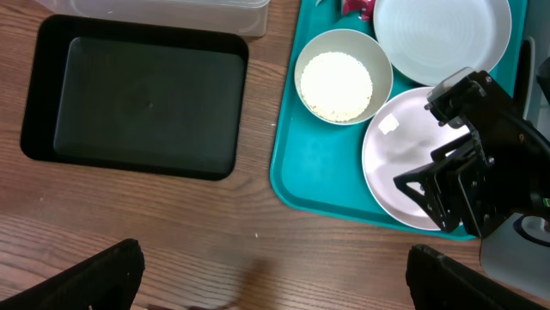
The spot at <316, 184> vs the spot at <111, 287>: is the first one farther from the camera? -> Yes.
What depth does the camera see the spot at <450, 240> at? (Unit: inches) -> I'd estimate 14.8 inches.
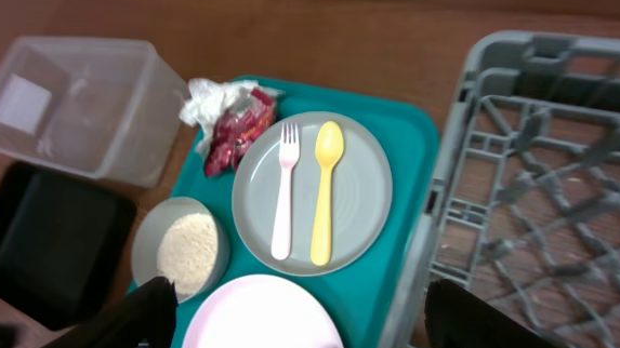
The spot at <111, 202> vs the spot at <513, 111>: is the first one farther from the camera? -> Yes.
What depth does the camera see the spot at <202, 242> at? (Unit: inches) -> I'd estimate 16.6 inches.
